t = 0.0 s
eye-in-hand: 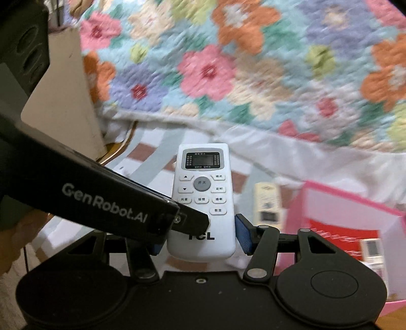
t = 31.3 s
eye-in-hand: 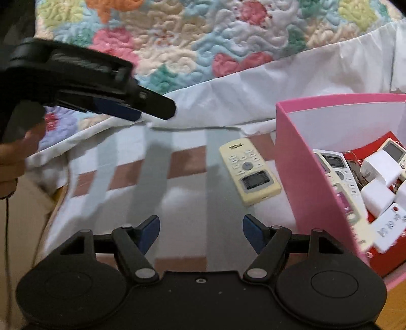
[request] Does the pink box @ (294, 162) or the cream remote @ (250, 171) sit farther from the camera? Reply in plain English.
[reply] From the camera's viewpoint, the farther of the pink box @ (294, 162) and the cream remote @ (250, 171) is the cream remote.
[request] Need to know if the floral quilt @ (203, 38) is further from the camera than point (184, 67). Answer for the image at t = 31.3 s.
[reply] No
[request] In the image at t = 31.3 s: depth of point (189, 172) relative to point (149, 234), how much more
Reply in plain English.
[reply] Seen from the camera, point (189, 172) lies further off than point (149, 234) by about 8.0 inches.
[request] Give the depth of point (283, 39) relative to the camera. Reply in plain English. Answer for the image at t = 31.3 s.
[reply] The photo places point (283, 39) at a depth of 8.5 inches.
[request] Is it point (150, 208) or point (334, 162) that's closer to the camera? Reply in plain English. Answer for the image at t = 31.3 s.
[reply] Depth-wise, of point (150, 208) and point (334, 162), the nearer is point (334, 162).
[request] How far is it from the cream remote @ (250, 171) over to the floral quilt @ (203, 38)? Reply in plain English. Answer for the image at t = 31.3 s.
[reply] Taking depth into account, the cream remote @ (250, 171) and the floral quilt @ (203, 38) are 9.0 inches apart.
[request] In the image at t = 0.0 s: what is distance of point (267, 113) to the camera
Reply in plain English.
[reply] Point (267, 113) appears at a camera distance of 15.6 inches.
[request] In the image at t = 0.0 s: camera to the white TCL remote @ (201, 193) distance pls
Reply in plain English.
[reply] The photo places the white TCL remote @ (201, 193) at a depth of 6.0 inches.
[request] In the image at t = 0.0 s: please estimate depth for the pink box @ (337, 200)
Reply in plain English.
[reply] The pink box @ (337, 200) has a depth from the camera of 11.1 inches.
